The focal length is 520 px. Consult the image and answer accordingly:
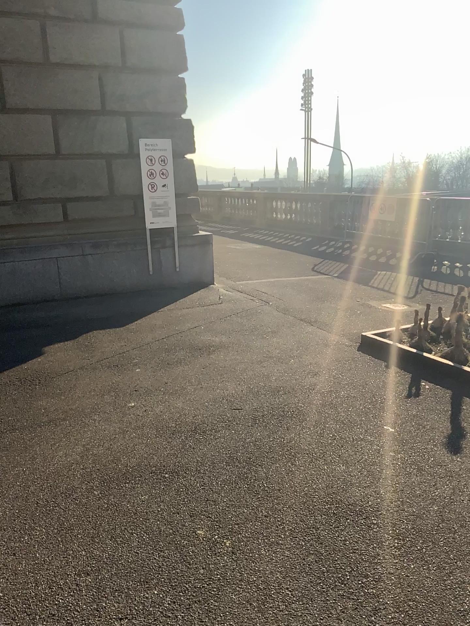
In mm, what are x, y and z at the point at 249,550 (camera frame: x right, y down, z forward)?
(65, 1003, 2135)

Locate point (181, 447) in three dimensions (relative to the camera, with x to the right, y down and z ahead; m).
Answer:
(-0.30, 0.81, 2.99)

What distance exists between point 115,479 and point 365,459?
4.36ft

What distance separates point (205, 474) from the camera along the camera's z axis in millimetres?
2711

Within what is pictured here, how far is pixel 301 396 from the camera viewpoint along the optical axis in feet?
12.2

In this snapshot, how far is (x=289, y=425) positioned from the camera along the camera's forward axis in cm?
324

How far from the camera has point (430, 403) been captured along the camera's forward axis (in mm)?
3562

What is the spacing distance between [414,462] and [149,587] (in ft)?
5.10

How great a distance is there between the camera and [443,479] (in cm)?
262

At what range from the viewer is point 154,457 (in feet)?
9.45

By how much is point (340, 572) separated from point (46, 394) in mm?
2480

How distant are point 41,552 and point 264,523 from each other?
3.09 feet

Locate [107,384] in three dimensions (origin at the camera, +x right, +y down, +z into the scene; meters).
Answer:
(-0.94, 0.58, 3.89)

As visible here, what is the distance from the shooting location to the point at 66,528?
7.51 feet

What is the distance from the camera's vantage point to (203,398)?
366 centimetres

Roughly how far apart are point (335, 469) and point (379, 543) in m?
0.58

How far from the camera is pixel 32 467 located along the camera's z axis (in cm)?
280

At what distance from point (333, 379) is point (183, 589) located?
238cm
